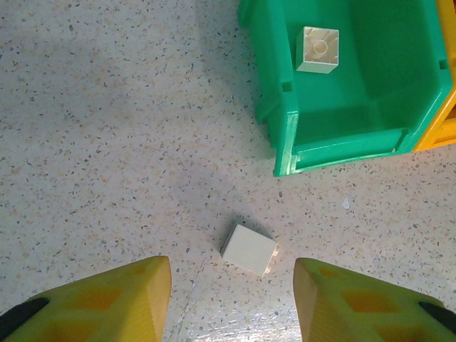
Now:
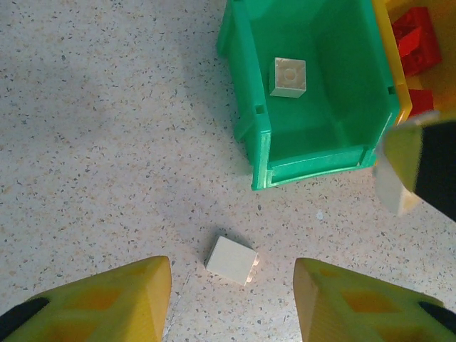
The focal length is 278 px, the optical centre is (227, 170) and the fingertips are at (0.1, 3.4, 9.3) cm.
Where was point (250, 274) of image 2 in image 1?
[268, 265]
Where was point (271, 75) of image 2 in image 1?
[299, 48]
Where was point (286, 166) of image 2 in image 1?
[313, 151]
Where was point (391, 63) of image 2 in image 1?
[445, 29]
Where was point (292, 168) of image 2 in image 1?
[319, 153]
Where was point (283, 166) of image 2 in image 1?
[310, 151]
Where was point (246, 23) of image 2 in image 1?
out of view
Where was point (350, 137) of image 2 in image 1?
[387, 119]
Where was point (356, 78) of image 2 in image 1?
[399, 50]
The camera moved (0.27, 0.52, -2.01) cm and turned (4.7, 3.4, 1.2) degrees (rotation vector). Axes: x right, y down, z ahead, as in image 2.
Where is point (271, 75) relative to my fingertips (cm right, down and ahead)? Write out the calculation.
In image 1: (299, 48)
Lens distortion: small
Corrected for the turn = (299, 48) rotated by (-4.7, -3.4, -1.2) degrees = (277, 74)
Disparity in x = 277 - 271 = 6 px, too small to triangulate
Depth: about 27.5 cm
Right of the camera = (x - centre x) * depth / focal length = (271 - 227) * 27.5 / 278 = 4.4 cm
Down from the camera = (y - centre y) * depth / focal length = (75 - 170) * 27.5 / 278 = -9.4 cm
From the fingertips = (right, down, depth) - fingertips = (4.4, -9.4, 27.5) - (0.1, 3.4, 9.3) = (4.3, -12.8, 18.2) cm
Between the fingers? no
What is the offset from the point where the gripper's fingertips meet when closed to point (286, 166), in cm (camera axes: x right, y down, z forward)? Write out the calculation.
In image 1: (313, 151)
Lens distortion: small
Corrected for the turn = (313, 151) rotated by (-4.7, -3.4, -1.2) degrees = (295, 172)
Disparity in x = 295 - 286 = 9 px, too small to triangulate
Depth: about 23.5 cm
Right of the camera = (x - centre x) * depth / focal length = (286 - 227) * 23.5 / 278 = 5.0 cm
Down from the camera = (y - centre y) * depth / focal length = (166 - 170) * 23.5 / 278 = -0.3 cm
From the fingertips = (right, down, depth) - fingertips = (5.0, -0.3, 23.5) - (0.1, 3.4, 9.3) = (4.9, -3.7, 14.2) cm
Between the fingers? no
